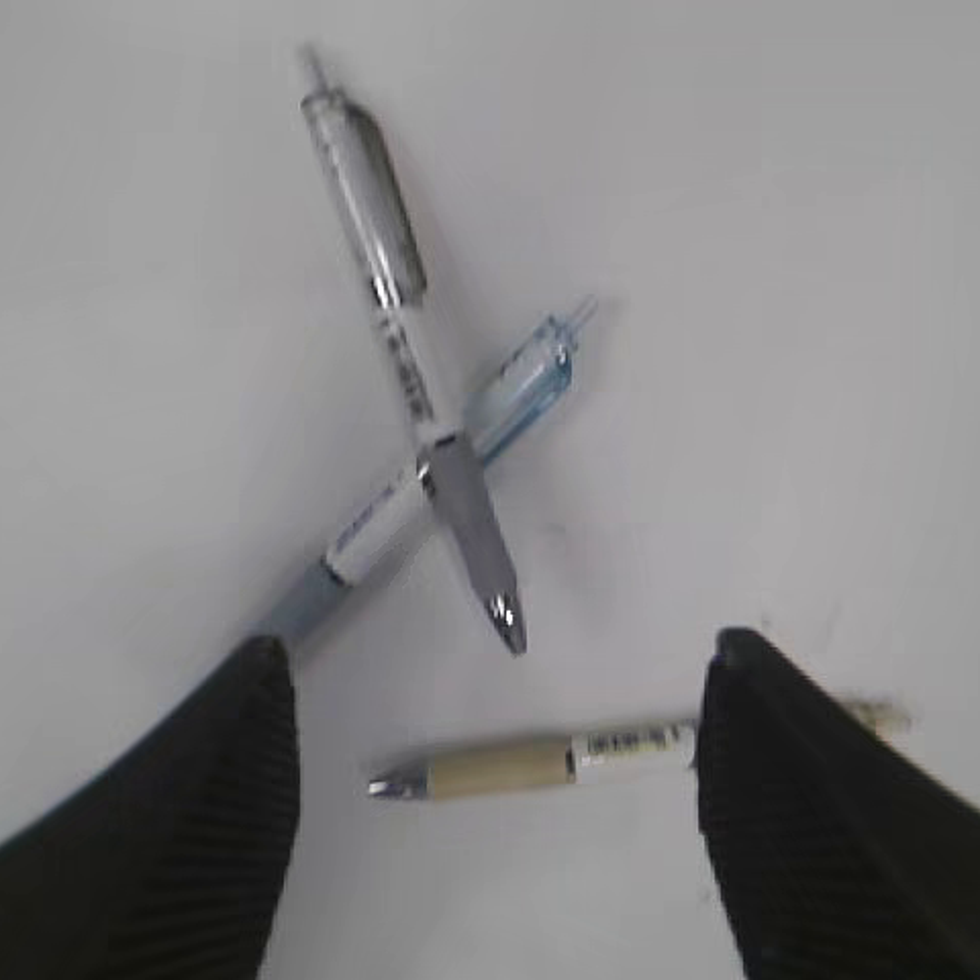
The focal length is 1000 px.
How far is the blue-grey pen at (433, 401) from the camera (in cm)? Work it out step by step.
Actual size: about 14.6 cm
Edge pixels: (330, 86), (517, 655)
Apparent size = sqrt((517 - 330)^2 + (655 - 86)^2) = 599 px
Depth = focal length * actual size / apparent size = 1000 * 14.6 / 599 = 24.4 cm
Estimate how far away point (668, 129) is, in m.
0.248
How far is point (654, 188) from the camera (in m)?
0.251
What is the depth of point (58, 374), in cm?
25.0
